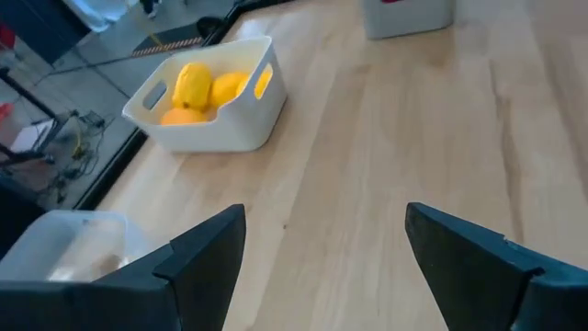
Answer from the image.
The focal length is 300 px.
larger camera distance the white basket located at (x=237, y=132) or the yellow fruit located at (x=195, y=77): the yellow fruit
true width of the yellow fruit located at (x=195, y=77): 4.3 cm
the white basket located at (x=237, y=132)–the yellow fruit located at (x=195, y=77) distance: 11.9 cm
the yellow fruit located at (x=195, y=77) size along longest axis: 6.7 cm
